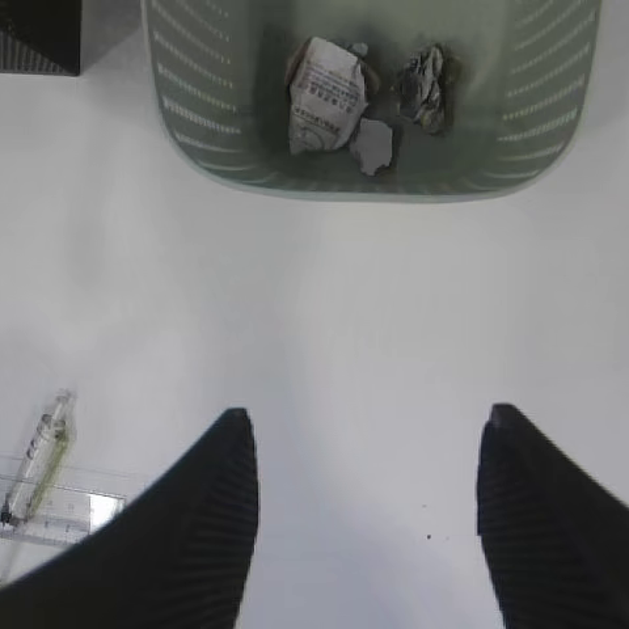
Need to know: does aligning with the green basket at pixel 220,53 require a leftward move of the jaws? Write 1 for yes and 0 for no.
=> 1
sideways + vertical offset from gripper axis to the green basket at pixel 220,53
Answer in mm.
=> left by 60 and up by 50
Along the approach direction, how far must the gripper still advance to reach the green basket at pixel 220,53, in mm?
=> 207
